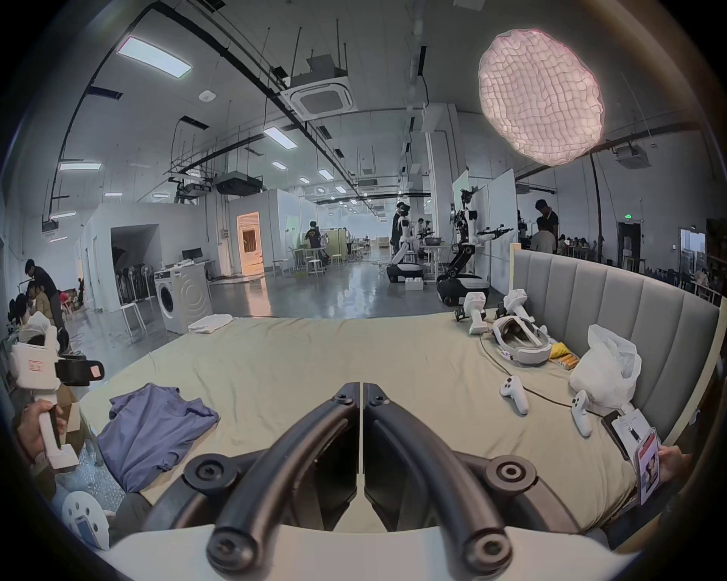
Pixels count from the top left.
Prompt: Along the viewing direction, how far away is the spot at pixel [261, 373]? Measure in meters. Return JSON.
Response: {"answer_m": 0.668}

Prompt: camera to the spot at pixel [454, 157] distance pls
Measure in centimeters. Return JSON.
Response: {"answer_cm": 511.2}

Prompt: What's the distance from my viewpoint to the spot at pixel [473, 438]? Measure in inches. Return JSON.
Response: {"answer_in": 14.5}

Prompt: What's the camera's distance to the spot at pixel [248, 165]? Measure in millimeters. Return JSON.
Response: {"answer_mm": 5987}

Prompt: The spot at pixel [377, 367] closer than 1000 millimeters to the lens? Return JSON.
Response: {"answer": true}

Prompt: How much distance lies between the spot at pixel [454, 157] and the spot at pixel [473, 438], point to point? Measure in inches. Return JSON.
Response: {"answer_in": 266.4}

